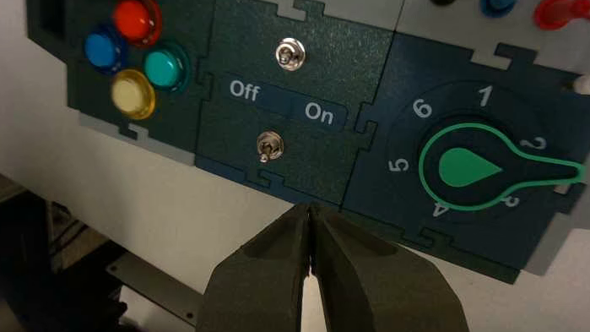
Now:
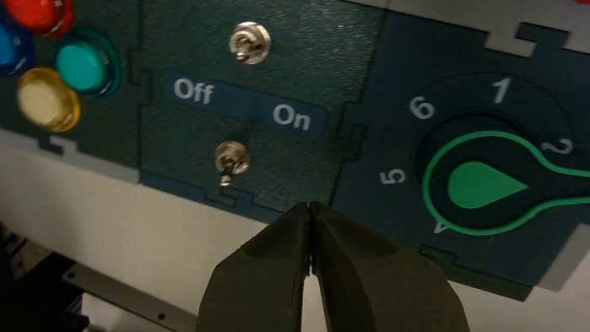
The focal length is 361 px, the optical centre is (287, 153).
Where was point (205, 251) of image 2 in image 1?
[238, 243]
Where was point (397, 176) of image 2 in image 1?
[402, 165]
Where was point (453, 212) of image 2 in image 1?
[444, 191]
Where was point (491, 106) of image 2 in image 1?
[478, 109]
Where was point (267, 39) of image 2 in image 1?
[303, 51]
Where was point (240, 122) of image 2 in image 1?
[279, 116]
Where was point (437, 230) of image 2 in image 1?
[436, 213]
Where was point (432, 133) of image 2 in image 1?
[431, 129]
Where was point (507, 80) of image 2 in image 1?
[490, 88]
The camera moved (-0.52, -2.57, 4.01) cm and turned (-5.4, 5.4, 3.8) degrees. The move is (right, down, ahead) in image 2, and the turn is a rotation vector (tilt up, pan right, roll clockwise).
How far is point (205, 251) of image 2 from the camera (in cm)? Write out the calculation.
In image 1: (238, 243)
Lens distortion: small
Without the rotation = (238, 243) rotated by (5.4, -5.4, -3.8) degrees = (209, 213)
Shift in y = 213 − 251 = -38 px
Pixels from centre = 213 − 153 = 60 px
Depth = (focal length × move down − pixels from centre × move ahead) / shift = (361 × (-2.57) − 60 × 4.01) / (-38) = (-927.77 − 240.6) / (-38) = -1168.37 / (-38) = 30.7 cm
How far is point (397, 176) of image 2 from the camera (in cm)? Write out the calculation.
In image 1: (402, 165)
Lens distortion: small
Without the rotation = (402, 165) rotated by (5.4, -5.4, -3.8) degrees = (365, 125)
Shift in y = 125 − 176 = -51 px
Pixels from centre = 125 − 153 = -28 px
Depth = (focal length × move down − pixels from centre × move ahead) / shift = (361 × (-2.57) − (-28) × 4.01) / (-51) = (-927.77 − (-112.28)) / (-51) = -815.49 / (-51) = 16.0 cm
